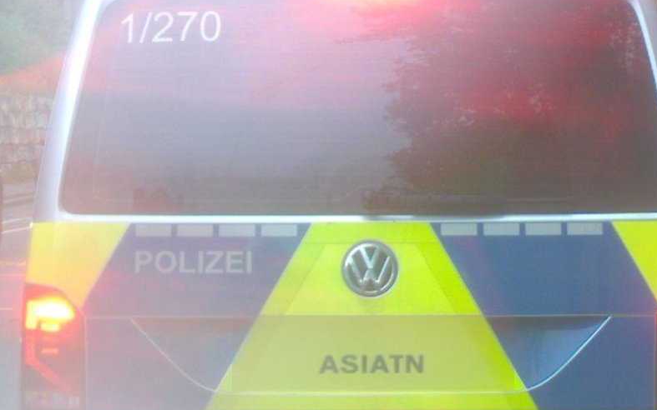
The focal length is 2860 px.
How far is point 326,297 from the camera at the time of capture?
7050 mm

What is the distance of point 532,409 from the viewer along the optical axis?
23.0 feet

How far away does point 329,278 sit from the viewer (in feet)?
23.0

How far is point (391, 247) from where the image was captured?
275 inches

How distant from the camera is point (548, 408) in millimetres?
6983
